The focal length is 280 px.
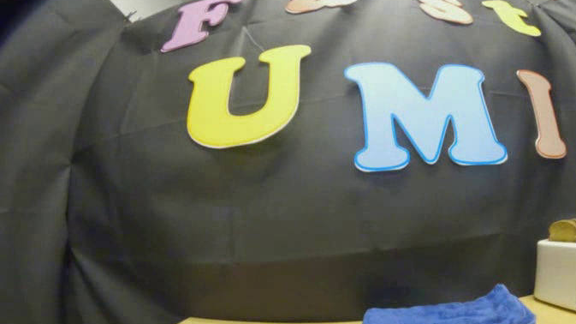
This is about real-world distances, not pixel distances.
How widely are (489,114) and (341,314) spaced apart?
678 mm

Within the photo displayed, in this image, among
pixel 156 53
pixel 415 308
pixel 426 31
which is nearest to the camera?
pixel 415 308

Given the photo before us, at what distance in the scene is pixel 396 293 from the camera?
497 mm

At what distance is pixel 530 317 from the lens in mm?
279

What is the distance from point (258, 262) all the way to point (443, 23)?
3.144 feet

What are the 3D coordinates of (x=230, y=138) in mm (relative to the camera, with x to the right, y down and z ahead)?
(-142, -69, 665)

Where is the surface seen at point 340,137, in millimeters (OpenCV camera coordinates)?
(115, -65, 611)

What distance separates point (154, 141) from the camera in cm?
70.9

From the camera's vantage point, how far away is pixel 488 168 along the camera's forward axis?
0.516 m

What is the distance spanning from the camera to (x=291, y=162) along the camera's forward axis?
61.4 centimetres

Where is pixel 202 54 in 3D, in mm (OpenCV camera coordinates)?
(-294, -412, 815)

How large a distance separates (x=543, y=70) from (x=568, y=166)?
0.393 m

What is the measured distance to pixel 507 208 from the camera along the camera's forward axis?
18.87 inches

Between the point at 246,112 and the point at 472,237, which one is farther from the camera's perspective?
the point at 246,112

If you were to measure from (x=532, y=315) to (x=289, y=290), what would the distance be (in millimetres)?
544

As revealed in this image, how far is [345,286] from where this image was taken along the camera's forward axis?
524 mm

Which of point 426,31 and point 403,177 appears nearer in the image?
point 403,177

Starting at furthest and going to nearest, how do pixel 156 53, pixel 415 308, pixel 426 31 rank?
pixel 156 53
pixel 426 31
pixel 415 308

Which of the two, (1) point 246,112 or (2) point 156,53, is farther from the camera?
(2) point 156,53

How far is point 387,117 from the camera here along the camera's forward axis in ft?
1.964

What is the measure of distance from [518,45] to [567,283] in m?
0.861

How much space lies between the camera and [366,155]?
58.1 centimetres

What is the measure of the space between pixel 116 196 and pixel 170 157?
22.0 centimetres
